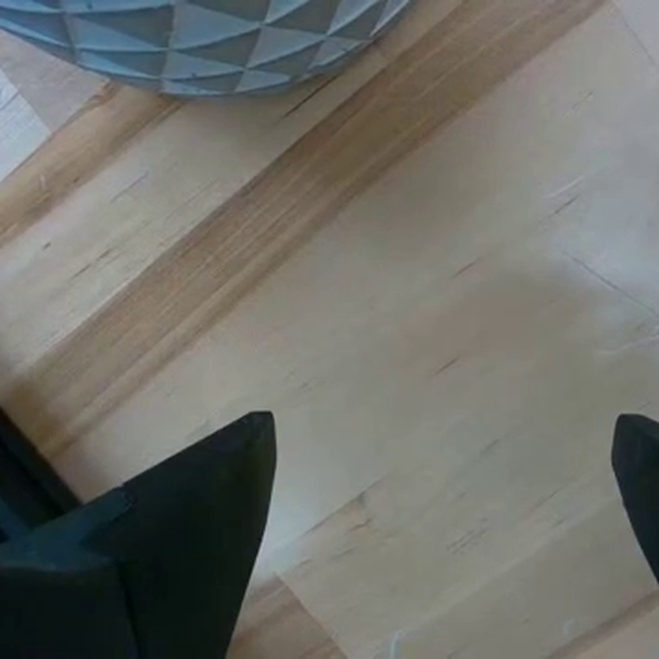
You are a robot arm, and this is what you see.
From the tips of the fingers, how far is it to the white faceted pot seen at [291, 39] (cm)? Digits only.
=> 8.4
